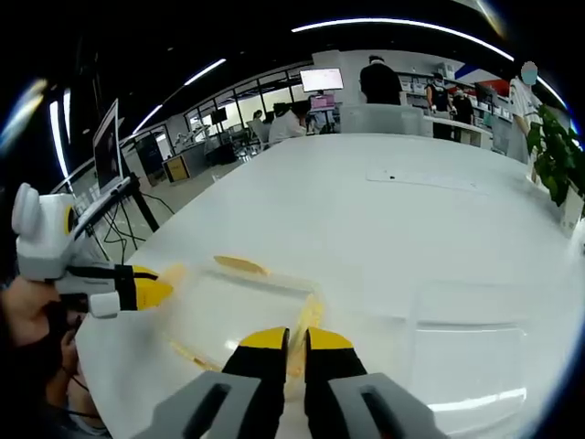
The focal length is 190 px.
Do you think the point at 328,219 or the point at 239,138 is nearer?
the point at 328,219

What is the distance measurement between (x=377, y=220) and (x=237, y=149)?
417.3 cm

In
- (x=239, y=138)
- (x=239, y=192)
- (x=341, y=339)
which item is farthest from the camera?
(x=239, y=138)

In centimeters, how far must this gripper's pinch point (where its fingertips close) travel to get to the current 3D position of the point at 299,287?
6.0

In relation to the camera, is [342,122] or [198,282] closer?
[198,282]

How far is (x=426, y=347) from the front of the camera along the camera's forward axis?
0.11 meters

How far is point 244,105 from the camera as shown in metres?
3.69

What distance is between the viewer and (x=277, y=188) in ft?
1.33

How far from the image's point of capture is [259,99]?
11.568 feet

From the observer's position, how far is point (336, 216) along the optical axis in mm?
275

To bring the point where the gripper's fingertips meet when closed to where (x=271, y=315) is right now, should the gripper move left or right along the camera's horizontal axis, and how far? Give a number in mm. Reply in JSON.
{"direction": "left", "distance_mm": 32}

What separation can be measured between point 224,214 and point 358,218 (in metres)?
0.25

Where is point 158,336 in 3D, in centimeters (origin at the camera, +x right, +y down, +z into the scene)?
(-15.4, 11.5, 15.6)

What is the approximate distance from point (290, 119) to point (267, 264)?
197.9cm

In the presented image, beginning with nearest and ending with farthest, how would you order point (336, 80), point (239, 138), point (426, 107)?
1. point (336, 80)
2. point (426, 107)
3. point (239, 138)

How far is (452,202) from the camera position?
24.6 cm

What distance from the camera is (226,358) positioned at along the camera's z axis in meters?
0.14

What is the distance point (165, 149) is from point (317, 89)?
4578mm

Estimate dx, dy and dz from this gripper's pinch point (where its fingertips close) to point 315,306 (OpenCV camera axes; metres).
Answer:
(0.008, 0.009, 0.036)

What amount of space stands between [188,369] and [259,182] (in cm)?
42.6

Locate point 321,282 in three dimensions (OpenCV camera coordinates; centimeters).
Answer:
(2.8, 4.8, 18.7)

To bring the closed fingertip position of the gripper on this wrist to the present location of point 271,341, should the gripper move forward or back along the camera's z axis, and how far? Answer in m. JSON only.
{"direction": "back", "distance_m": 0.040}

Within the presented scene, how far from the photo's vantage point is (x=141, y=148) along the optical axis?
3.55 metres

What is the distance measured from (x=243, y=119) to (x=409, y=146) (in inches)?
176.68

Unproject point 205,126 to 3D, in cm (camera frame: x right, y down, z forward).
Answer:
(-212.5, -259.7, 373.6)

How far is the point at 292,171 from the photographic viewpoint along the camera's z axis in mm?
484
